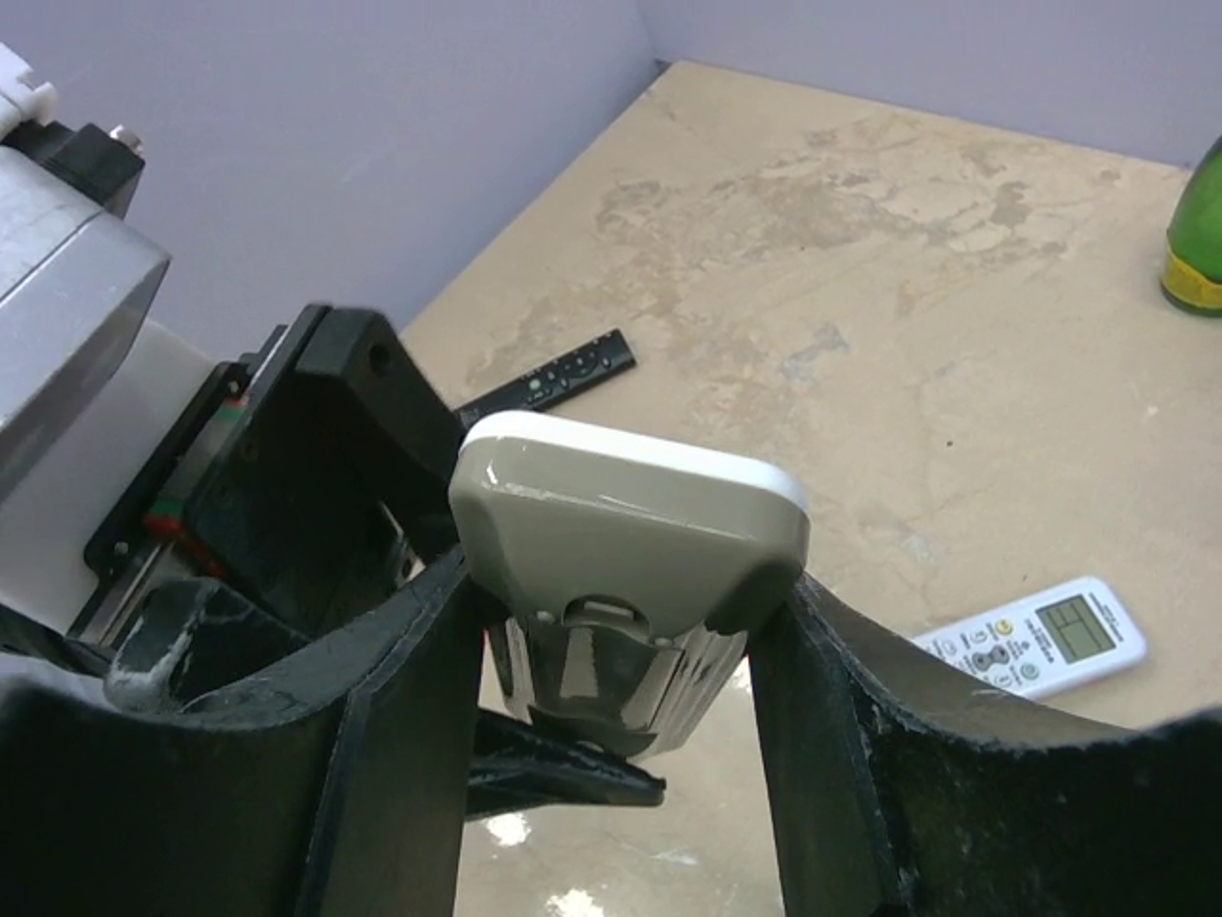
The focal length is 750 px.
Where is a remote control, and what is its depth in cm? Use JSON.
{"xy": [604, 358], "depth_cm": 58.8}
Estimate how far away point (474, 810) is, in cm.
18.4
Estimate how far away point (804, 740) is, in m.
0.101
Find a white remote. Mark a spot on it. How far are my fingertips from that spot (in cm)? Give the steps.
Where the fingertips would meet: at (618, 560), depth ~ 14.9 cm
White remote: at (1066, 635), depth ~ 38.6 cm
Forward = object depth - fingertip depth = 38.6 - 14.9 = 23.7 cm
Right of the fingertips ~ 23.0 cm
Down from the fingertips ~ 6.8 cm
Distance = sqrt(forward**2 + right**2 + down**2) = sqrt(23.7**2 + 23.0**2 + 6.8**2) = 33.7 cm
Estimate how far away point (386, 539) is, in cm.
19.9
